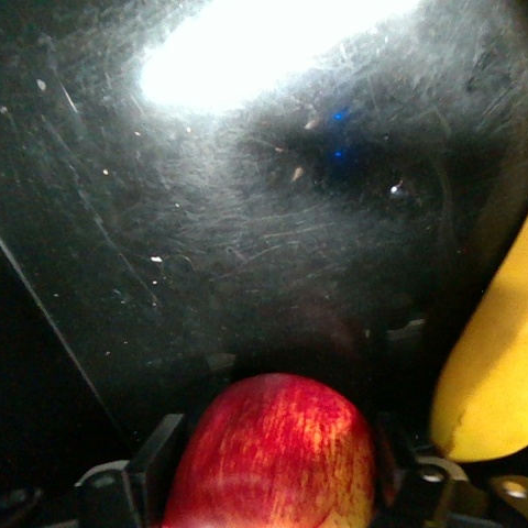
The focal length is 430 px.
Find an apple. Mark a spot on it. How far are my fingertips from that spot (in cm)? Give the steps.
Where the fingertips would meet: at (282, 429), depth ~ 16.4 cm
Apple: at (279, 451), depth ~ 12.5 cm
Forward = object depth - fingertip depth = 12.5 - 16.4 = -3.9 cm
Right of the fingertips ~ 0.2 cm
Down from the fingertips ~ -0.9 cm
Straight-line distance = sqrt(forward**2 + right**2 + down**2) = sqrt((-3.9)**2 + 0.2**2 + (-0.9)**2) = 4.0 cm
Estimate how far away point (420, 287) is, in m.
0.155
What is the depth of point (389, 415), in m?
0.147
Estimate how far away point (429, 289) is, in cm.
15.6
